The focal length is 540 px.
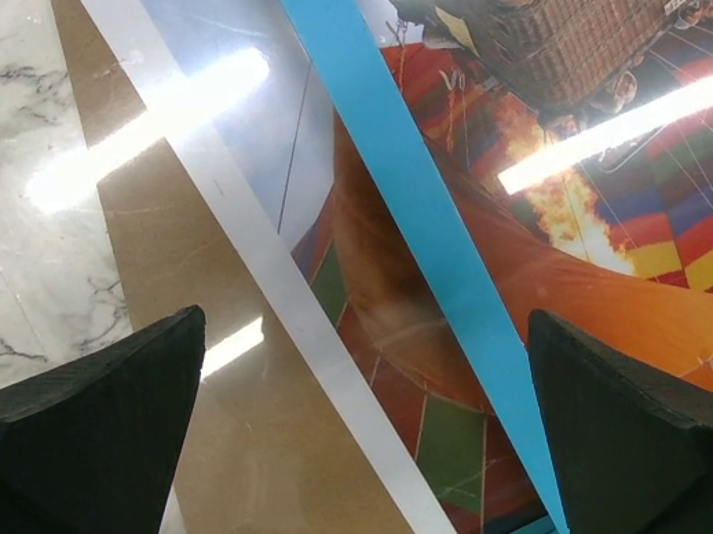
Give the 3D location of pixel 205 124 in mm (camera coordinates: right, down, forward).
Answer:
(-51, -49, 186)

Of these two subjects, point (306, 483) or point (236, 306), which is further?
point (306, 483)

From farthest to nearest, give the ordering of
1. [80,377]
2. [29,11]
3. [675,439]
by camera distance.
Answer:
[29,11] → [80,377] → [675,439]

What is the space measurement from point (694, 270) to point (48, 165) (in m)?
0.243

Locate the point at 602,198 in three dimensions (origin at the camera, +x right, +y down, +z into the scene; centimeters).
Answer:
(9.2, -2.6, 19.6)

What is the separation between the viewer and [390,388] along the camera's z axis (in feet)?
0.712

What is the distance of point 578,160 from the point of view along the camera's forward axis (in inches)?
7.55

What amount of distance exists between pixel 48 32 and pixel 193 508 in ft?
0.615

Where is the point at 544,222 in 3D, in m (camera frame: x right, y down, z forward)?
(0.071, -0.017, 0.198)

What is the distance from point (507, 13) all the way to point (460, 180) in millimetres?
58

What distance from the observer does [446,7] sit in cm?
17.5

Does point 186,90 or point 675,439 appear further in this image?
point 186,90

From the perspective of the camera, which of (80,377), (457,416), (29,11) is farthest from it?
(457,416)

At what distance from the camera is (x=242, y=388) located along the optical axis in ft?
0.709

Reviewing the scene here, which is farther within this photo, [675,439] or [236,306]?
[236,306]

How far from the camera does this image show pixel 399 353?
213mm

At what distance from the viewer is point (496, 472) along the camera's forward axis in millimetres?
229

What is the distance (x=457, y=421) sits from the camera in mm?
222

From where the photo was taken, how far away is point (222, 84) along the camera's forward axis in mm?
182

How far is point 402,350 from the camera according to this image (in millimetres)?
212

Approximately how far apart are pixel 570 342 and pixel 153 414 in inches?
3.59

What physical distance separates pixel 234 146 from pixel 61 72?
0.060 meters

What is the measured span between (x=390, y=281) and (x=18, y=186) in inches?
5.28
